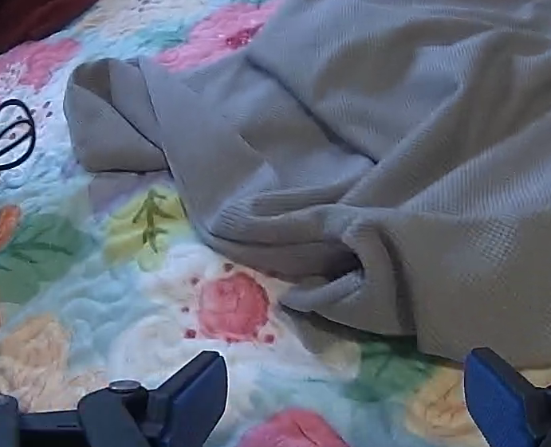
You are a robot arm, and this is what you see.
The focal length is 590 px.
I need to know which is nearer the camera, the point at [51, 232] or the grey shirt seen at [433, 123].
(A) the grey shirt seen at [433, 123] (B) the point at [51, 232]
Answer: (A)
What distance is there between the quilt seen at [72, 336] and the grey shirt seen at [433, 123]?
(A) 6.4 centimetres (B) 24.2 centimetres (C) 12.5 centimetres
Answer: (B)
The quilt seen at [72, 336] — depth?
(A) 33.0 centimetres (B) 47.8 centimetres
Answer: (A)
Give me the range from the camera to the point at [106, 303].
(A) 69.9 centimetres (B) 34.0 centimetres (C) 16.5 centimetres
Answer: (B)
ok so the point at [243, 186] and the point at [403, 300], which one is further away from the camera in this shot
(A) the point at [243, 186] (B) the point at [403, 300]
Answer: (A)
